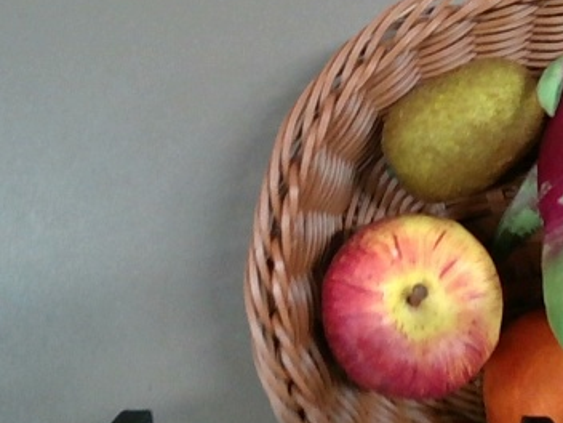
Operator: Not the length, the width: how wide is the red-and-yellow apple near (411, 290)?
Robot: 0.066 meters.
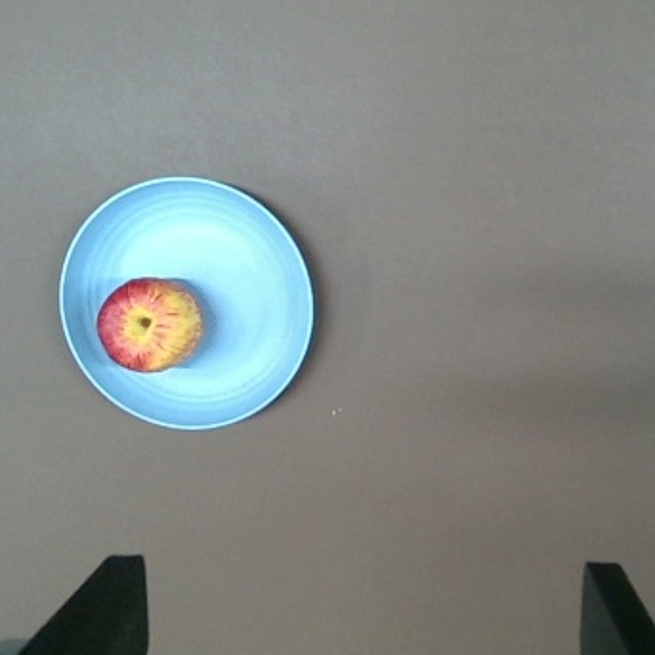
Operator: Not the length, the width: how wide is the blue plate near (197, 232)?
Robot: 0.198 meters.
